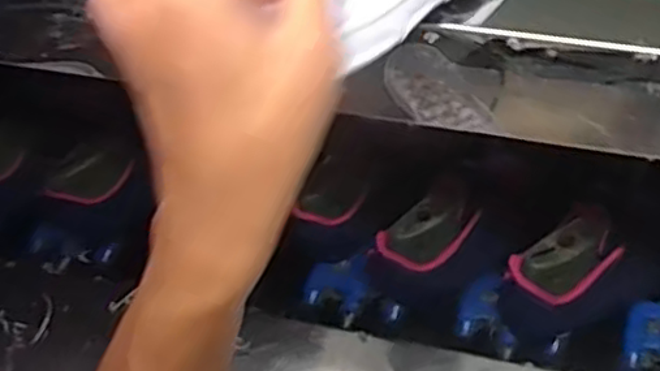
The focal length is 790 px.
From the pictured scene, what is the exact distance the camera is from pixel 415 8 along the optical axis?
0.35 metres

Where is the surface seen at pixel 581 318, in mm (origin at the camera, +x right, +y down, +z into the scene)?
(212, 111, 655)

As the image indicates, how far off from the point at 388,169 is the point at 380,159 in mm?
12

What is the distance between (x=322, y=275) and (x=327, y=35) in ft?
1.51

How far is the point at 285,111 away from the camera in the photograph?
0.929 feet

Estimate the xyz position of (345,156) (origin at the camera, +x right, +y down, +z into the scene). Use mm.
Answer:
(15, -26, 697)

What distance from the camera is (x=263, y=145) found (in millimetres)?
283

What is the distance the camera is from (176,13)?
0.28 metres

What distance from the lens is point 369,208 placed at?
0.71 meters

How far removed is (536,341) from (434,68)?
278 mm

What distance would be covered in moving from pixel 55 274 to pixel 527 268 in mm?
426

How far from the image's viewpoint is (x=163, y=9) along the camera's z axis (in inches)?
11.12

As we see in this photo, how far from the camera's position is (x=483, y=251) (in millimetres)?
686

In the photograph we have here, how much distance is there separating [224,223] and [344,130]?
411mm

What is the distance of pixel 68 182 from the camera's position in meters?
0.76

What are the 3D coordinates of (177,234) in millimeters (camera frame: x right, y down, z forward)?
(-55, 18, 300)

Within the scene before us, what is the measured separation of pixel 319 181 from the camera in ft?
2.28

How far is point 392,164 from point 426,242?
8.3 centimetres
